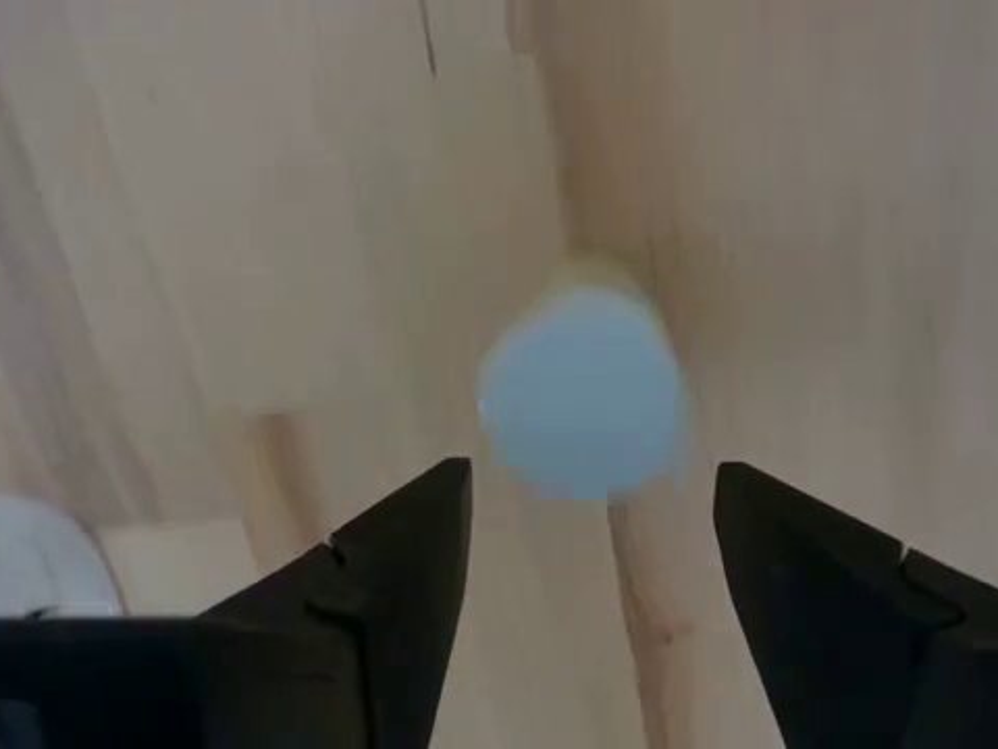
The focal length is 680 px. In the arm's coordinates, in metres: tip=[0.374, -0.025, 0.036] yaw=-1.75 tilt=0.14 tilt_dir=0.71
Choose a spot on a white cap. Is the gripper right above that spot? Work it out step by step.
White cap: at (583, 392)
Going straight down, the gripper lands at: (612, 411)
Error right in the image ≈ -0.004 m
Error up in the image ≈ 0.021 m
Image right, in the arm's axes = (cos(yaw), sin(yaw)) = (cos(-1.75), sin(-1.75)) = (-0.178, -0.984)
Image up, in the arm's axes = (-sin(yaw), cos(yaw)) = (0.984, -0.178)
Move = error right × image right + error up × image up = -0.004 × (-0.178, -0.984) + 0.021 × (0.984, -0.178) = (0.021, 0.000) m
Target = tip + move = (0.374, -0.025) + (0.021, 0.000) = (0.395, -0.025) m
Length of the move = √(0.021² + 0.000²) = 0.021 m
Lined up (within 0.02 m)? 0.021 ≥ 0.02, so no
